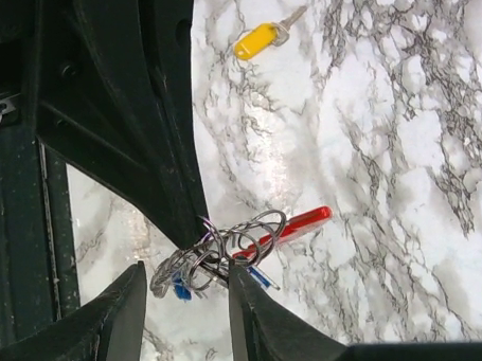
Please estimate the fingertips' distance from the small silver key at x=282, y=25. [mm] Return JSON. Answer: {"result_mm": 370}
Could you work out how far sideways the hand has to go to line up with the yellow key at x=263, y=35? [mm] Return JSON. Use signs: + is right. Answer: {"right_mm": 70}
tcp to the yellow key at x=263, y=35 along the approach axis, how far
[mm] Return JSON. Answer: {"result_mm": 340}
